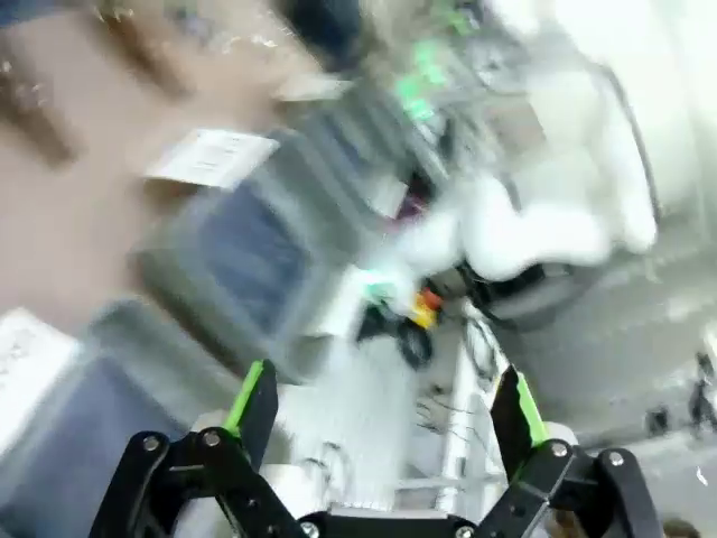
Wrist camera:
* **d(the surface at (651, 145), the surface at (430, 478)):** 342.5 cm.
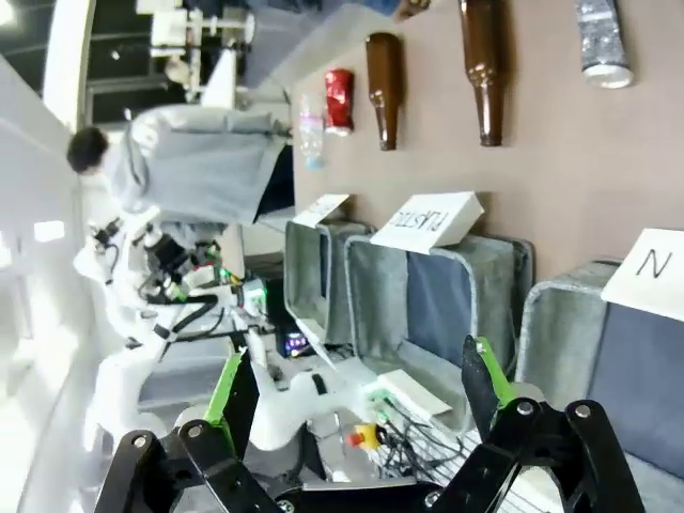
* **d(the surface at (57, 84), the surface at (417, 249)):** 532.9 cm.
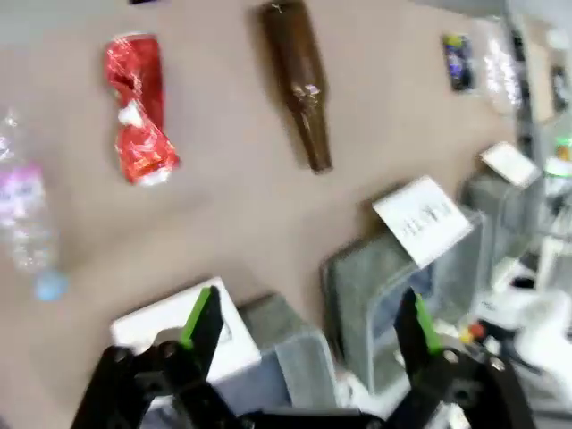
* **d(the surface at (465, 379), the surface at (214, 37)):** 35.2 cm.
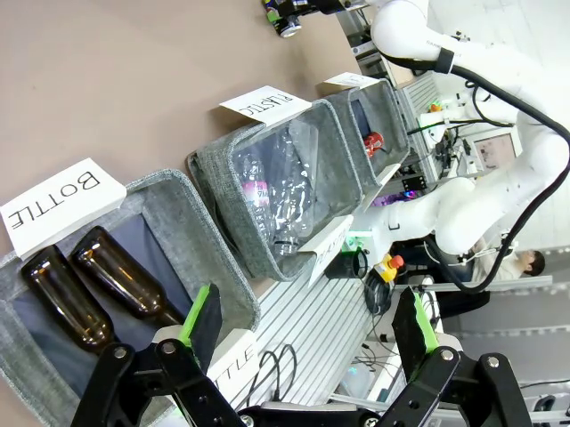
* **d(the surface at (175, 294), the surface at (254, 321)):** 11.8 cm.
